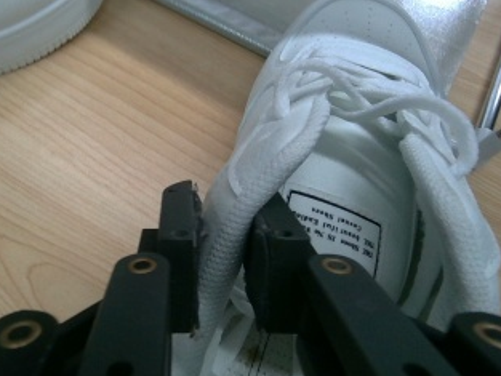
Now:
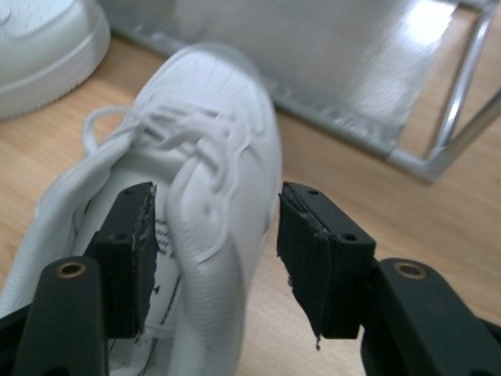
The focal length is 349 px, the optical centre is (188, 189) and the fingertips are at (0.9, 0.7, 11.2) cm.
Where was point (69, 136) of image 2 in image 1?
[59, 102]
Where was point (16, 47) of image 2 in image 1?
out of view
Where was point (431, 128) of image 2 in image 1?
[474, 105]
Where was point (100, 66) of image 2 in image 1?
[95, 17]
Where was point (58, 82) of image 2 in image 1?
[45, 35]
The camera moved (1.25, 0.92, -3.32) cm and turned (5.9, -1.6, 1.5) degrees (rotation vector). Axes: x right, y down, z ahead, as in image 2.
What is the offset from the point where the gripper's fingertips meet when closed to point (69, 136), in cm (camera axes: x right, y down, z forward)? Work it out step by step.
In image 1: (59, 102)
Lens distortion: small
Without the rotation = (59, 102) rotated by (-5.9, 1.6, -1.5) degrees = (71, 143)
Parallax in y = 143 - 136 = 7 px, too small to triangulate
Depth by eye: about 26.3 cm
Right of the camera = (x - centre x) * depth / focal length = (69 - 188) * 26.3 / 349 = -9.0 cm
Down from the camera = (y - centre y) * depth / focal length = (136 - 189) * 26.3 / 349 = -4.0 cm
From the fingertips = (right, down, depth) - fingertips = (-9.0, -4.0, 26.3) - (0.9, 0.7, 11.2) = (-9.9, -4.7, 15.1) cm
Between the fingers? no
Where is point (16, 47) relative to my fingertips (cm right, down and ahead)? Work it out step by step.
In image 1: out of view, so can't triangulate
Depth by eye: about 23.9 cm
Right of the camera: about -11.8 cm
Down from the camera: about -9.9 cm
From the fingertips = (right, down, depth) - fingertips = (-11.8, -9.9, 23.9) - (0.9, 0.7, 11.2) = (-12.7, -10.6, 12.7) cm
Between the fingers? no
